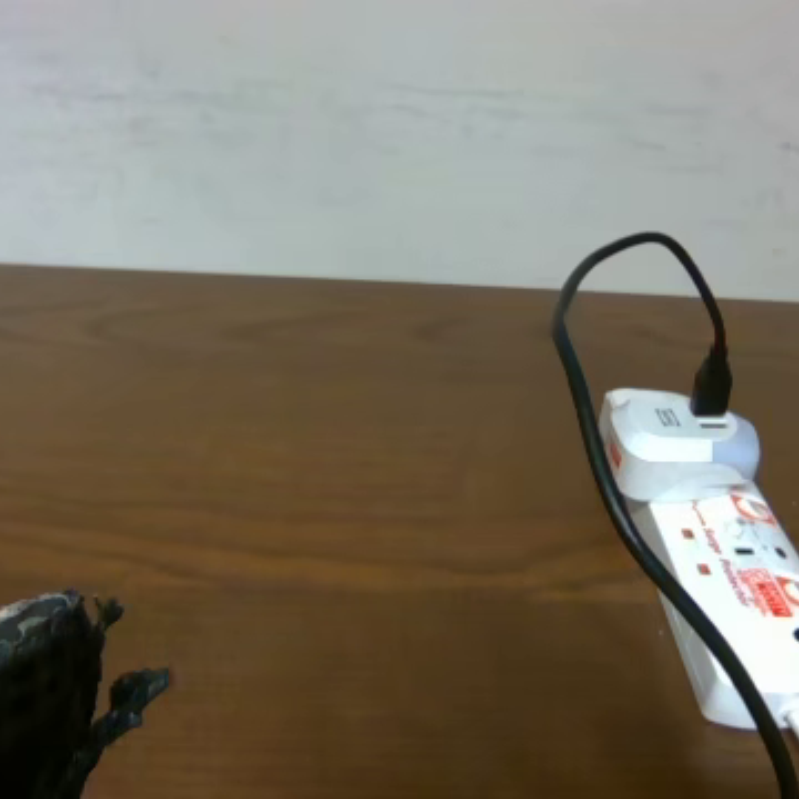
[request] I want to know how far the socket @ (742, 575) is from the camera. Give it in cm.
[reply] 30.1 centimeters
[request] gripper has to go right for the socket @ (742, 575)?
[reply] yes
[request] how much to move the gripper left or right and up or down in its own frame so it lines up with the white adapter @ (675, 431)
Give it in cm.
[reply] 10.5 centimeters to the right / 8.3 centimeters down
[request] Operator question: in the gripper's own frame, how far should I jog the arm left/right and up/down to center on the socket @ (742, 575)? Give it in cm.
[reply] 12.3 centimeters to the right / 12.2 centimeters down
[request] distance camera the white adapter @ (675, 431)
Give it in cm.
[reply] 33.5 centimeters
